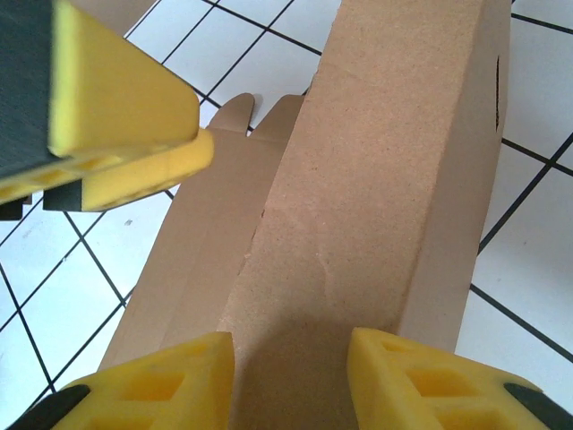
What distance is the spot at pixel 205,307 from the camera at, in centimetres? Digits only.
29.1
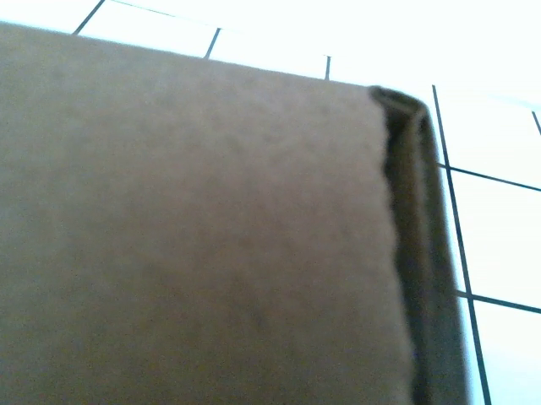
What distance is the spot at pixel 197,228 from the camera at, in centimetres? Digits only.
17.5
